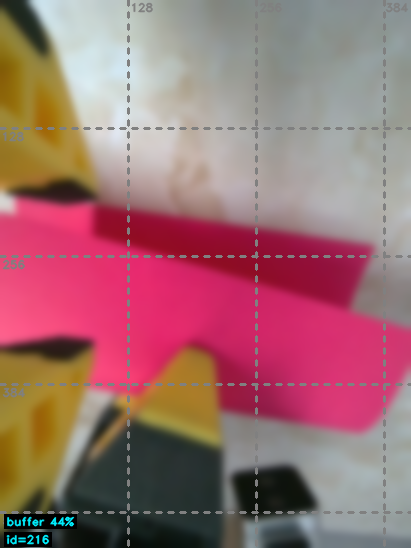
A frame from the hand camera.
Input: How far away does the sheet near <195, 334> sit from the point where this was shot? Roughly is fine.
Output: Approx. 15 cm
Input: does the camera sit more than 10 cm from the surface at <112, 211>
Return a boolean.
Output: True
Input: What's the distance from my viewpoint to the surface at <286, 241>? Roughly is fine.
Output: Approx. 18 cm
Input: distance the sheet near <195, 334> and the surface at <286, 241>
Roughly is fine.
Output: Approx. 7 cm
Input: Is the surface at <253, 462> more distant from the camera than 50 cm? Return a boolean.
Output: False
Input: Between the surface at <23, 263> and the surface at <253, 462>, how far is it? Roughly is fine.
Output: Approx. 35 cm
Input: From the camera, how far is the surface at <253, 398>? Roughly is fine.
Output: Approx. 17 cm
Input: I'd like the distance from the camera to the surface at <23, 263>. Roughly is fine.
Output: Approx. 14 cm
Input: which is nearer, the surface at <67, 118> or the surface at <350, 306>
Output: The surface at <67, 118>
